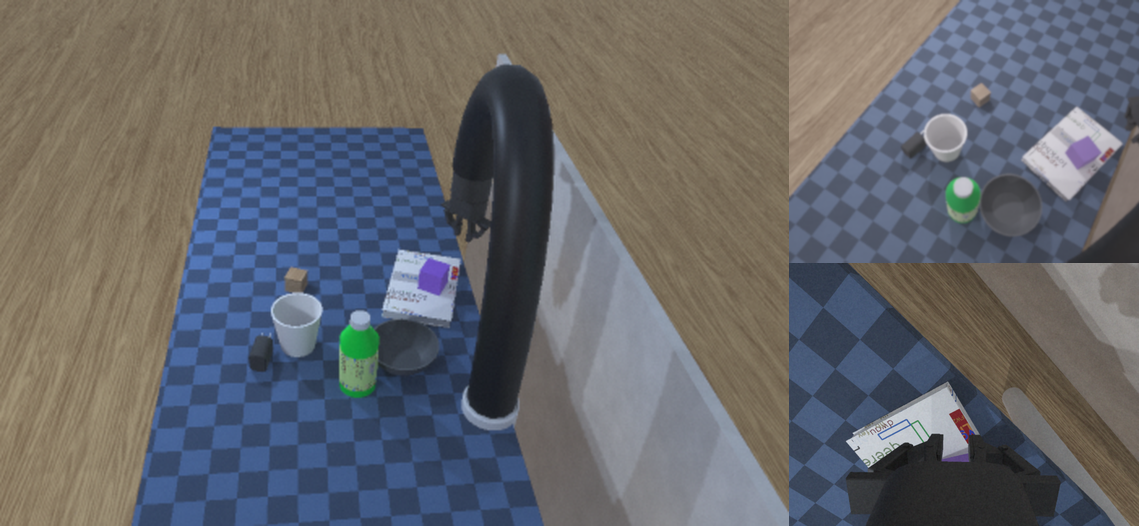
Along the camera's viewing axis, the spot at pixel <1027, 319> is 68 cm out.
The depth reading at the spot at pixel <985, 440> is 27 cm.
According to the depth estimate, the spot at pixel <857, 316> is 22 cm from the camera.
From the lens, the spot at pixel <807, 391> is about 24 cm away.
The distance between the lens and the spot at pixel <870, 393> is 24 cm.
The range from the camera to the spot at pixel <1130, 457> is 106 cm.
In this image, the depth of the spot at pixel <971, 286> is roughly 79 cm.
